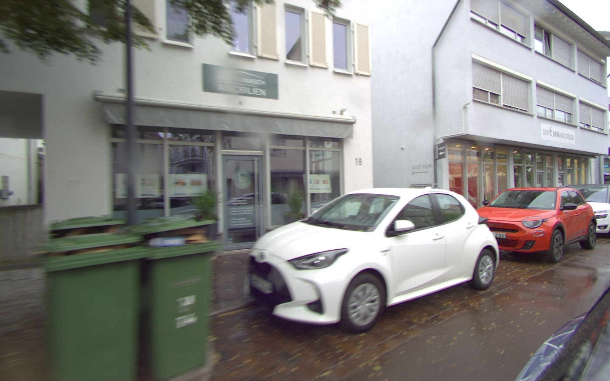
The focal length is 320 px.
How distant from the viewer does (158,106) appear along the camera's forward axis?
6382 millimetres

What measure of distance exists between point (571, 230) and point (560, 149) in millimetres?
12511

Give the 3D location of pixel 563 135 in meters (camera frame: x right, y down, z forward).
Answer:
(12.23, -2.32, 14.68)

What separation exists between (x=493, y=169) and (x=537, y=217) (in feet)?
26.4

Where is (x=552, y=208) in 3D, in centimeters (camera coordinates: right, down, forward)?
(534, 43, 670)

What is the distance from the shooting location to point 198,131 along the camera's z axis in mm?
7417

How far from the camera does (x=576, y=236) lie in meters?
7.16

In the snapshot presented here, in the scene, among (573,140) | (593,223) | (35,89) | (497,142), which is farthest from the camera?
(573,140)

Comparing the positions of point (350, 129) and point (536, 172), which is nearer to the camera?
point (350, 129)

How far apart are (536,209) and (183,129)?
26.8 feet

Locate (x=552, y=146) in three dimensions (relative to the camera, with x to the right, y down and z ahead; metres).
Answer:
(11.91, -1.85, 14.93)

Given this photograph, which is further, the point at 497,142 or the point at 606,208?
the point at 497,142

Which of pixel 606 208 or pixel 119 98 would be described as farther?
pixel 606 208

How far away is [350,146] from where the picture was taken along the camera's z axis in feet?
28.3

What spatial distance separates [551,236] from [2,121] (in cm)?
1258

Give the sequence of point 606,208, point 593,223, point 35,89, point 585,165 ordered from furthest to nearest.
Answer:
point 585,165, point 606,208, point 593,223, point 35,89

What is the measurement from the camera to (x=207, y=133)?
779 cm

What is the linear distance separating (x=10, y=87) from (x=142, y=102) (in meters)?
2.09

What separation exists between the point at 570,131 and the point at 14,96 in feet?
67.5

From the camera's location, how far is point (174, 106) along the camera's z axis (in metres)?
6.50

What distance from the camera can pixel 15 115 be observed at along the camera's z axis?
7.11m

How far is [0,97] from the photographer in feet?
19.3

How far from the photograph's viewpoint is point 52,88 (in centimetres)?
581
